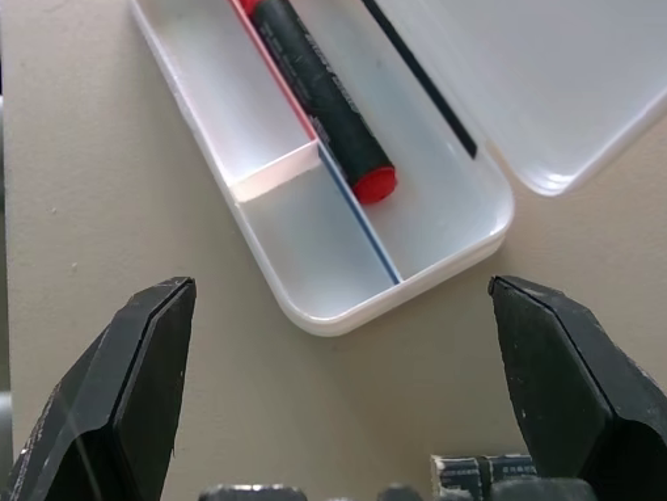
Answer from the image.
For the log: distance between point (406,89) and point (126,413)? (Unit: millimetres) Leave out the unit.
161
How far does the camera sit from point (126,413)? (Unit: millimetres) Leave out the unit.
75
Point (81,426) — depth? (Unit: millimetres) Leave out the unit.
71
What's the front-to-back distance from point (592,320) to point (74,349), relative to the camera? (Unit: millimetres) Leave out the unit.
82
If I'm looking through this camera, how far away is point (24,268)? (Unit: millimetres) Leave out the unit.
190
i need the depth for point (406,89)
(Unit: millimetres) Leave out the unit.
198
How far does point (303,198) lie from the point of view of this shot? (Unit: millimetres) Leave out the unit.
193
